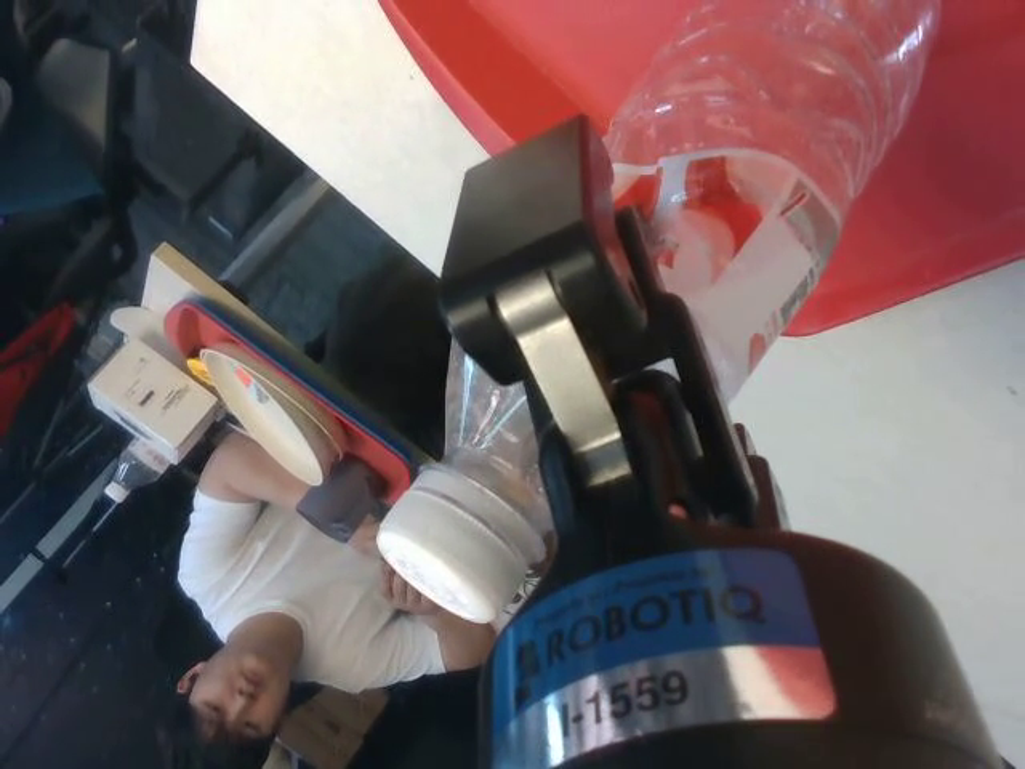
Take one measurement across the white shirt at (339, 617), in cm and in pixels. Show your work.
Physical size ≈ 53.8 cm
Endpoints: (185, 537), (442, 671)
Size in the image = √((442 - 185)² + (671 - 537)²) = 290 px
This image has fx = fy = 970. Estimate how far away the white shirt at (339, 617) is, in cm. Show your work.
Depth = focal length × physical size / size in the image = 970 × 53.8 / 290 = 180.0 cm
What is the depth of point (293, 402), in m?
1.178
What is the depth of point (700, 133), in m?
0.240
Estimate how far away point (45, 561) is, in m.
3.654
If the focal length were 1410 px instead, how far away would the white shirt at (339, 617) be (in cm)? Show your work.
Depth = focal length × physical size / size in the image = 1410 × 53.8 / 290 = 261.6 cm
